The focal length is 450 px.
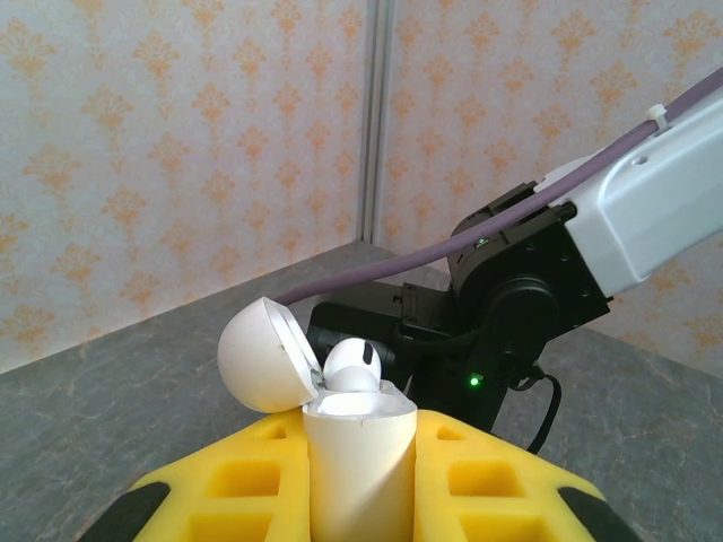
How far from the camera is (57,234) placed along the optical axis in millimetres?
542

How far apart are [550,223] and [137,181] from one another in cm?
56.0

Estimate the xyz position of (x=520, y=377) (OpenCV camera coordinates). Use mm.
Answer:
(84, 54, 225)

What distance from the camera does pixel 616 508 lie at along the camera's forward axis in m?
0.400

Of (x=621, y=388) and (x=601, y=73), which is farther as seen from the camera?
(x=601, y=73)

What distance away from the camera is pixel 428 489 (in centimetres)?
6.2

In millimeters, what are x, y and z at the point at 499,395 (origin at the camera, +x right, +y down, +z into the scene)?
(80, 69, 246)

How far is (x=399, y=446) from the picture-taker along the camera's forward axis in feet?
0.240

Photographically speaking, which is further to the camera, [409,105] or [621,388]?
[409,105]

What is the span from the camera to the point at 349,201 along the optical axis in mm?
935

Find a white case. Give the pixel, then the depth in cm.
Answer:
[359, 480], 7.1 cm

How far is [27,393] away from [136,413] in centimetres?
13.4

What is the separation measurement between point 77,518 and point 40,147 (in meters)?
0.395

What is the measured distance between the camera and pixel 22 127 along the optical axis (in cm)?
48.5

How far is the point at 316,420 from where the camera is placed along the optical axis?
74 millimetres

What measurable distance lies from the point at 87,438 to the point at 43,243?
24.9 cm

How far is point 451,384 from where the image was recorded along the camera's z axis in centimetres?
24.6

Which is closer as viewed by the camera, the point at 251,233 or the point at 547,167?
the point at 547,167
